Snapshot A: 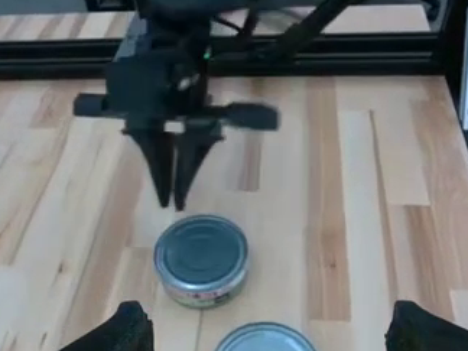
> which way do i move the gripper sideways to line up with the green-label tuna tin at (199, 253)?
Left.
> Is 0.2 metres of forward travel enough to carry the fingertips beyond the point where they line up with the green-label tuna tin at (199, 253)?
No.
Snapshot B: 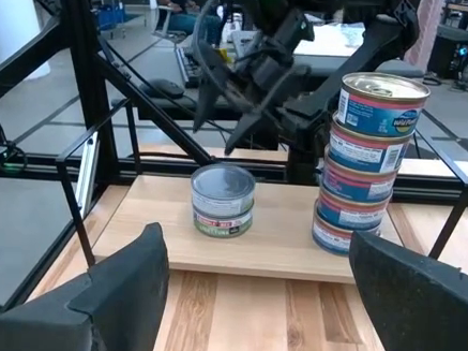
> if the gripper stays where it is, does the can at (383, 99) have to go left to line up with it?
Yes.
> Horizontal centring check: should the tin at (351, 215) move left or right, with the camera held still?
Left.
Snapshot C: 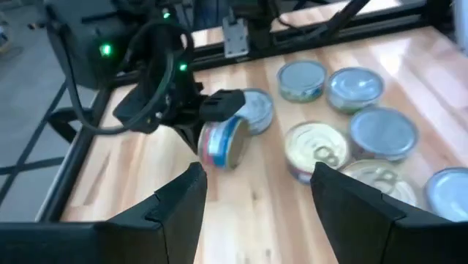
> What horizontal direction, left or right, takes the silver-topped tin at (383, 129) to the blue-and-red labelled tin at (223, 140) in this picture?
Left.
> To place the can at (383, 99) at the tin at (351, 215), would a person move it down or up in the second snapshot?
Down.
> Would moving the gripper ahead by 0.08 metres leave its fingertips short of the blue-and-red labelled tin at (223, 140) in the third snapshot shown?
Yes.
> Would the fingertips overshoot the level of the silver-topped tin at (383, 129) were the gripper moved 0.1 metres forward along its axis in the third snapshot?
No.
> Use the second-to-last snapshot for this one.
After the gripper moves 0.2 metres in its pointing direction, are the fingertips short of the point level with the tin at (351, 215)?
Yes.
